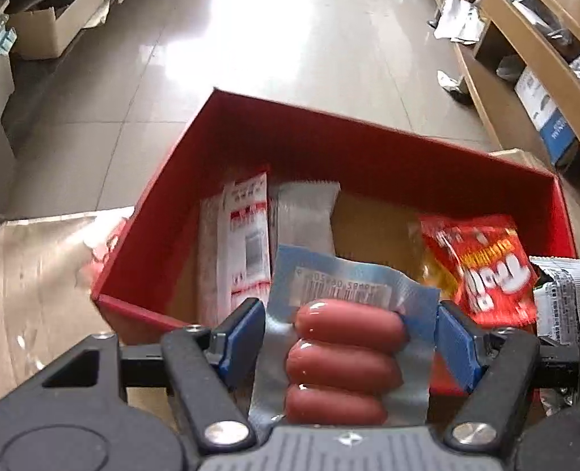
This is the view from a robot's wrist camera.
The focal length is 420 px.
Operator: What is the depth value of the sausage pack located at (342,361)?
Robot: 13.0 centimetres
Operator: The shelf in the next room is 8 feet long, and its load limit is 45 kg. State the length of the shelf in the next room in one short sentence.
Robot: The shelf in the next room is 8 feet long.
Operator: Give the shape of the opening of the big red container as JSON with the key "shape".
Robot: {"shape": "rectangular"}
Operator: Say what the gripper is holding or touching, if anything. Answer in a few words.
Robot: a clear pack of sausages
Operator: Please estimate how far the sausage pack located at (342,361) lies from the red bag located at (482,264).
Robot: 15.4 centimetres
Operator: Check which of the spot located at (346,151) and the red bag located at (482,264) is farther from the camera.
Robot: the spot located at (346,151)
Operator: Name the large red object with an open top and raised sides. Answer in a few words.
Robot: an open box
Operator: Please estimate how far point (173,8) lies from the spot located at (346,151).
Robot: 97.9 centimetres
